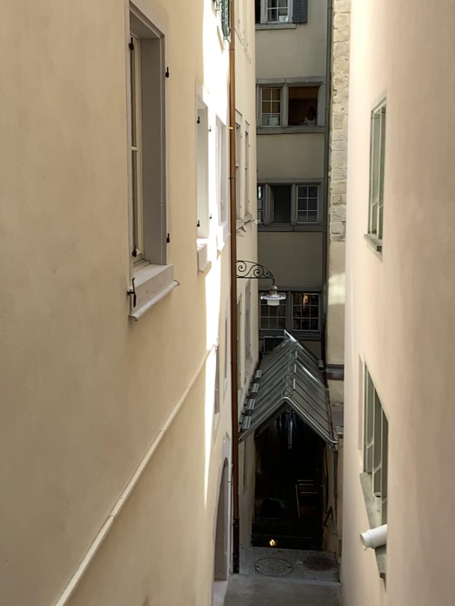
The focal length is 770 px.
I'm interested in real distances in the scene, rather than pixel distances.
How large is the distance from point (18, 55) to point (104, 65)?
1.21 m

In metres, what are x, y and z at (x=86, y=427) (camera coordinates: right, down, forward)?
(-0.62, 0.54, 3.37)

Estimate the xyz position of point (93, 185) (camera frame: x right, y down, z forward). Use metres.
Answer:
(-0.60, -0.53, 3.39)

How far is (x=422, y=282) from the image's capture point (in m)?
4.29

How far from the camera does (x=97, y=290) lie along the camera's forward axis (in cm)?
353

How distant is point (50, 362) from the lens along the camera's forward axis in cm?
285

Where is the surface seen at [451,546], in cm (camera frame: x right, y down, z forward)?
(100, 109, 357)

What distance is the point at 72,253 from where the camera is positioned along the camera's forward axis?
3.07 metres

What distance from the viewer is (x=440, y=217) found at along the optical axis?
384 centimetres

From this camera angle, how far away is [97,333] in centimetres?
355

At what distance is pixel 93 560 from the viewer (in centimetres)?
361

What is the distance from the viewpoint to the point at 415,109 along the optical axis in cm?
444

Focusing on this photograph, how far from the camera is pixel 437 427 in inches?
157
